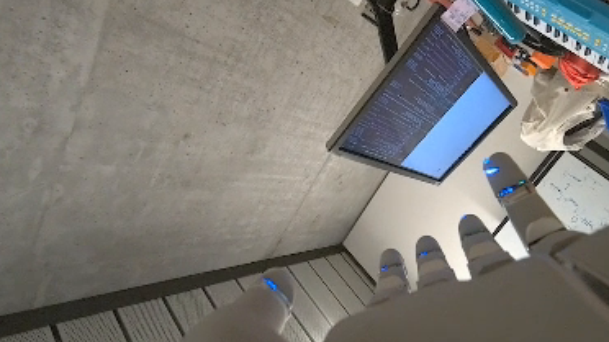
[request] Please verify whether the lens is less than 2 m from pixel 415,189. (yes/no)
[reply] no
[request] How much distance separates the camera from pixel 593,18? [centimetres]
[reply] 52.8 cm
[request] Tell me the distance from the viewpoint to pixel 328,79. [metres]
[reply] 1.645 m
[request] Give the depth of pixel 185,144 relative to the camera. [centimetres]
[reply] 139.7 cm
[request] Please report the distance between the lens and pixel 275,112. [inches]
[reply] 61.6 in
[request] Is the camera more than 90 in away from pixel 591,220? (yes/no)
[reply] no
